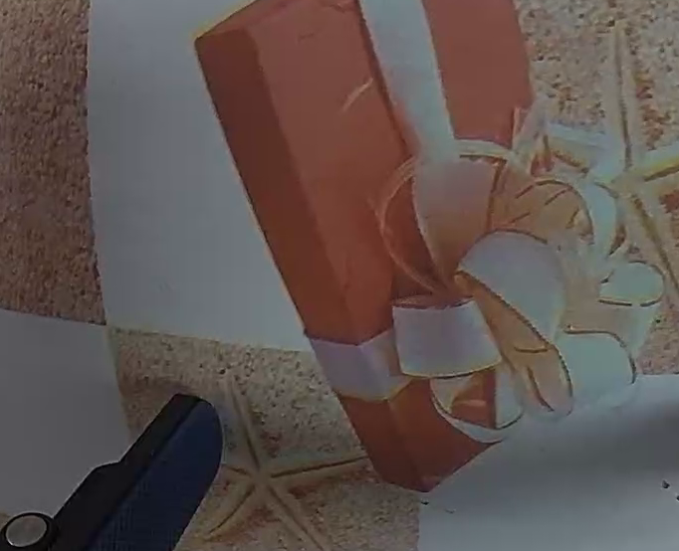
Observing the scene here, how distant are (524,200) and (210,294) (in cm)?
5.7

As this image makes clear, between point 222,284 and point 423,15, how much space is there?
2.23 inches

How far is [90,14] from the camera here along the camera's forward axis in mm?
95

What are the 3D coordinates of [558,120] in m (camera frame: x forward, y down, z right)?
(0.088, -0.024, 0.033)

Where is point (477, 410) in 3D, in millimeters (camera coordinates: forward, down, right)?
(110, 25, 25)

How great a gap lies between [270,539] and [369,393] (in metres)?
0.048

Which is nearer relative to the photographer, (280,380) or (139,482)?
(139,482)

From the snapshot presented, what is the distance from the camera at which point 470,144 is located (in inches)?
3.64

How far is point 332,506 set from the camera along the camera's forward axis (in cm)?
12.3

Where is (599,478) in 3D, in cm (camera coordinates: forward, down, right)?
(11.1, 4.2, 5.0)

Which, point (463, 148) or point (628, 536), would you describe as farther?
point (628, 536)

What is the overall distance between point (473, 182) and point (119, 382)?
81 mm

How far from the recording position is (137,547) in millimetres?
84

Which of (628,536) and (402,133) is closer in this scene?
(402,133)

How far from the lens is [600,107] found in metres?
0.086

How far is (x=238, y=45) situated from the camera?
0.302 ft

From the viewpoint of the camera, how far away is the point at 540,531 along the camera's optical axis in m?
0.118

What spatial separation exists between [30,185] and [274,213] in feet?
0.167

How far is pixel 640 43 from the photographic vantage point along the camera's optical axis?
3.19 inches

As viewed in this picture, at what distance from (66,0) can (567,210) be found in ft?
0.311

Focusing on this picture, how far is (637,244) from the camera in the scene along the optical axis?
3.65 inches
